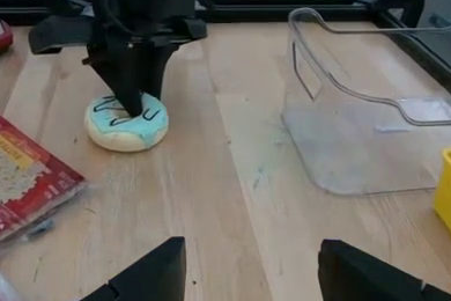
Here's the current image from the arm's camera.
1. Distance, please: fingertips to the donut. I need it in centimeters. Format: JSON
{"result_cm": 27.8}
